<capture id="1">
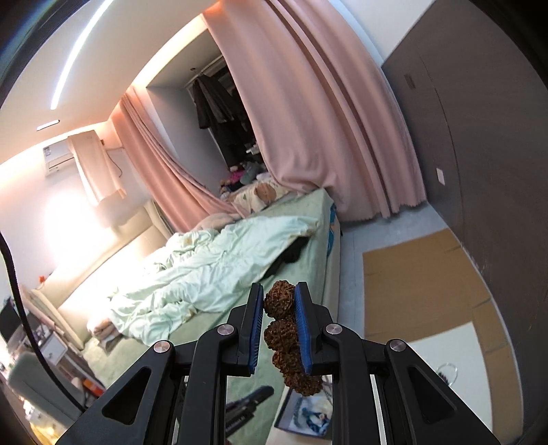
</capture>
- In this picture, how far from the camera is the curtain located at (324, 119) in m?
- 1.32 m
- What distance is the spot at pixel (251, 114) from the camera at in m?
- 1.40 m
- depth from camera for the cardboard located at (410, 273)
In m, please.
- 1.01 m
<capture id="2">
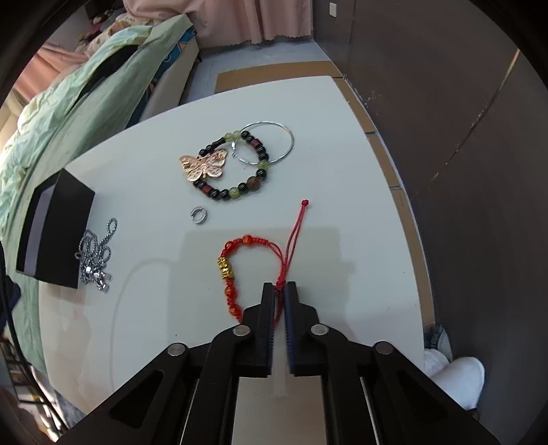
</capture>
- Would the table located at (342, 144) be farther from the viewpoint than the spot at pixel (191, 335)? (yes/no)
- yes
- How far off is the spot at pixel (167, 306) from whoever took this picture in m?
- 0.13 m
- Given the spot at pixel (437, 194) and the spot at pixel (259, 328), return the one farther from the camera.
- the spot at pixel (437, 194)
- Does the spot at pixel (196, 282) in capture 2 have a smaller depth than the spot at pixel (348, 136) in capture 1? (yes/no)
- yes
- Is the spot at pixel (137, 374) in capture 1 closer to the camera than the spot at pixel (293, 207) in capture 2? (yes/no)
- yes
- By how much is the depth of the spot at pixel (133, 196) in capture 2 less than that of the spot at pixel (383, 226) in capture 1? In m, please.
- 1.39 m
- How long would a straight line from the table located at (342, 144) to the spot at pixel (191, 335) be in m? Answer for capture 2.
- 0.18 m
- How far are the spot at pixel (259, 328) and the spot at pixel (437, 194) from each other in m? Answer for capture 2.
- 0.59 m
